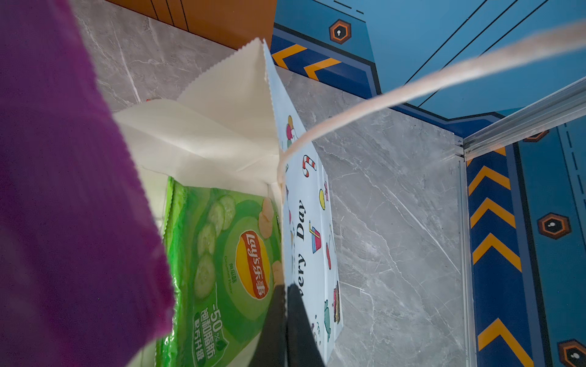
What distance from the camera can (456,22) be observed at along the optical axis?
1.157 feet

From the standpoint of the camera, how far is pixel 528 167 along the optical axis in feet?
1.470

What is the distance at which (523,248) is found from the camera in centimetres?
41.8

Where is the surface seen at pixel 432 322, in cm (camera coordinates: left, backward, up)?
(-28.2, -39.6, -26.1)

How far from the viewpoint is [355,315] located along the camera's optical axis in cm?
37.3

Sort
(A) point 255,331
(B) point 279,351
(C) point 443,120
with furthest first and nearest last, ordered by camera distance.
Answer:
(C) point 443,120
(A) point 255,331
(B) point 279,351

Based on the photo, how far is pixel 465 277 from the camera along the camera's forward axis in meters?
0.440

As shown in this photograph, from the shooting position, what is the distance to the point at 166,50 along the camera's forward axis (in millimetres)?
451

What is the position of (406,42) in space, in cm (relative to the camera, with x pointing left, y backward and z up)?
(-23.4, -40.0, 24.6)

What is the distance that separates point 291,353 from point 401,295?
43.8 centimetres

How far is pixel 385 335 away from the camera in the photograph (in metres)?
0.373

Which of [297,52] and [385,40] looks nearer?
[385,40]

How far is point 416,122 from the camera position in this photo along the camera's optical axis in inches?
20.96

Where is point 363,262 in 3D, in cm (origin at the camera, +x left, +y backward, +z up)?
(-15.1, -40.3, -15.6)

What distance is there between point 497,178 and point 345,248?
431mm

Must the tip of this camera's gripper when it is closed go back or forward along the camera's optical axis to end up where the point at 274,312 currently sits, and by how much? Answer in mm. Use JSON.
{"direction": "back", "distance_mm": 18}

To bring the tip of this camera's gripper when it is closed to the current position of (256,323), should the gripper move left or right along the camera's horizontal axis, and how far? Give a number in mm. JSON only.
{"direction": "left", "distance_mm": 21}

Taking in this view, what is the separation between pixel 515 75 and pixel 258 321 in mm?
605

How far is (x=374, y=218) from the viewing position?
0.434 m

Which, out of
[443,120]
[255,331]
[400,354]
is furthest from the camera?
[443,120]

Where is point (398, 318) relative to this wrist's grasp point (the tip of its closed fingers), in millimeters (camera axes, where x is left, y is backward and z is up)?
(-213, -292, -197)

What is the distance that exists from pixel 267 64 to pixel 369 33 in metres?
0.408

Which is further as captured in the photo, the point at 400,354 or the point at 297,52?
the point at 297,52

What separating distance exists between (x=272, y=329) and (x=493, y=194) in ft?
2.190

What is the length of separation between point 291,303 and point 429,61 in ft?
1.717

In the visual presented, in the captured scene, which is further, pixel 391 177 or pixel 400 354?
pixel 391 177

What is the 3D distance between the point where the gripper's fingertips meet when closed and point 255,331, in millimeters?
83
